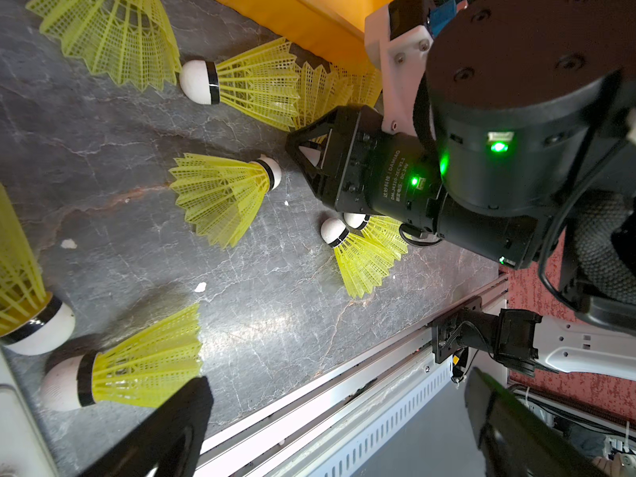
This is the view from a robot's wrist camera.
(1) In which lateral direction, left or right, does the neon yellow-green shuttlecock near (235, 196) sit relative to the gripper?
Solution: left
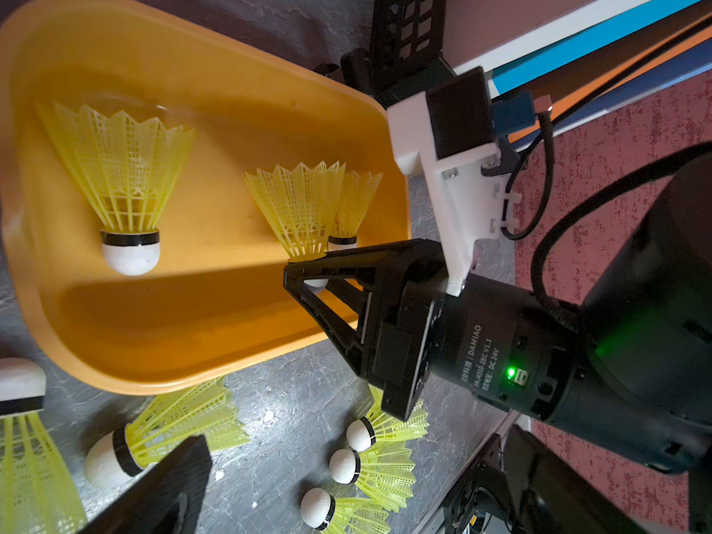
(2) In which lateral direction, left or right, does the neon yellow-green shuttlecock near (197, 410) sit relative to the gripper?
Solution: left
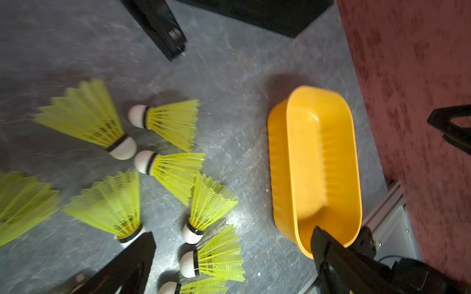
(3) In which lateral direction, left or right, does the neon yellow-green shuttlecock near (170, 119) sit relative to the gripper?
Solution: left
